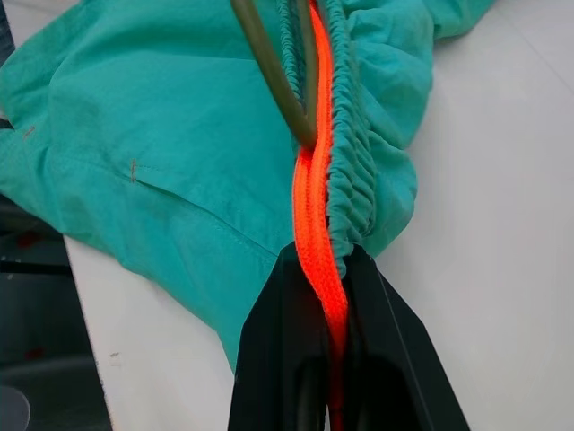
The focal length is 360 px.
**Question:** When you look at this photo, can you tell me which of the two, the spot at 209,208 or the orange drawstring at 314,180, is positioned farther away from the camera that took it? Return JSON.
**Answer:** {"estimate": "spot at 209,208"}

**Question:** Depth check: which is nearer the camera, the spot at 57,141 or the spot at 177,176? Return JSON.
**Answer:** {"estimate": "spot at 177,176"}

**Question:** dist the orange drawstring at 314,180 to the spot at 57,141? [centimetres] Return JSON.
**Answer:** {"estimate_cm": 19}

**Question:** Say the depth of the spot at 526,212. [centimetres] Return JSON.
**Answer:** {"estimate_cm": 23}

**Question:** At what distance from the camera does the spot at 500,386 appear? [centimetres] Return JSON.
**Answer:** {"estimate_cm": 20}

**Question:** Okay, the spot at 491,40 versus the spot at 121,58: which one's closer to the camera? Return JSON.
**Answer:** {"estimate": "spot at 121,58"}

